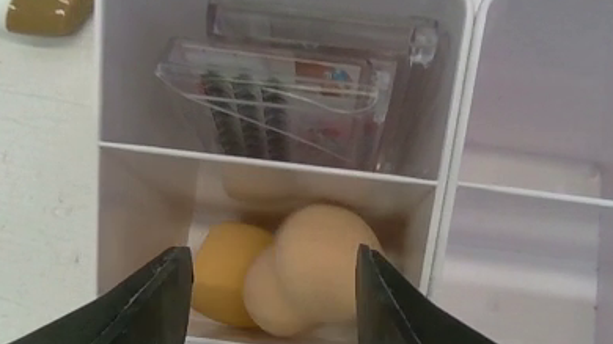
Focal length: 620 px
- Where would the round beige sponge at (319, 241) be in the camera's coordinate system (x right, y down, z forward)? Give x, y, z in centimetres.
= [0.7, 1.4, 19.5]
